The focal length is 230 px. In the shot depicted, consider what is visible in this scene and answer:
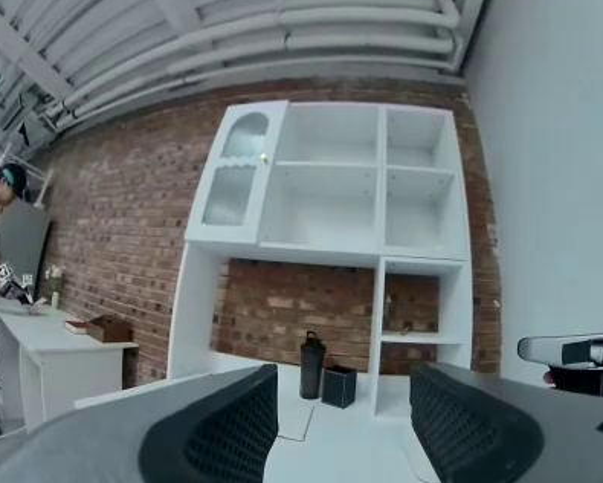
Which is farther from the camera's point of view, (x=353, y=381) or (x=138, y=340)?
(x=138, y=340)

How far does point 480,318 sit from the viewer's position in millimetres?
788

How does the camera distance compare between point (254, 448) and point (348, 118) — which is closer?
point (254, 448)

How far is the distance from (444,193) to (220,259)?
0.995 m

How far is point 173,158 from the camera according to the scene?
144.5 cm

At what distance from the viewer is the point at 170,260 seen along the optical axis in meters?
1.217

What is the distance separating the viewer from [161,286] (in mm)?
1188

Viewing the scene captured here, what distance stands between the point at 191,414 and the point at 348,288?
3.115 ft

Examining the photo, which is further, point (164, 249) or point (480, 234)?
point (164, 249)

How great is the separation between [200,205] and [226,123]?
1.323 feet

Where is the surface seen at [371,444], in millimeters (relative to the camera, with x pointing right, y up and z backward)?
(148, -479, -416)

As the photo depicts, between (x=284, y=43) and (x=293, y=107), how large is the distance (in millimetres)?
629

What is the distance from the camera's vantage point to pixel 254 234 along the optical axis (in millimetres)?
765

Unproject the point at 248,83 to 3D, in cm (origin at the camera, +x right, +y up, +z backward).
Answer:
(-42.1, 115.1, -152.6)

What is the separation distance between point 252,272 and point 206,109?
1.269 m

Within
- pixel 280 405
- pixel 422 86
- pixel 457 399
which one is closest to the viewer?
pixel 457 399

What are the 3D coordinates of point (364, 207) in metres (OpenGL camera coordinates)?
(0.272, 0.154, -0.982)

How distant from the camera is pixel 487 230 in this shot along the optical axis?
88.1 cm

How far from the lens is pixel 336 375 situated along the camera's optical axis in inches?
26.45

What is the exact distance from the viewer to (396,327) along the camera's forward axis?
2.833 feet

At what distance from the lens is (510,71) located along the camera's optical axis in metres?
0.663

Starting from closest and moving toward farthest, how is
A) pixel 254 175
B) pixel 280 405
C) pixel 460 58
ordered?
pixel 280 405
pixel 254 175
pixel 460 58

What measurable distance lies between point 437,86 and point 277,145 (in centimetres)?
121.6
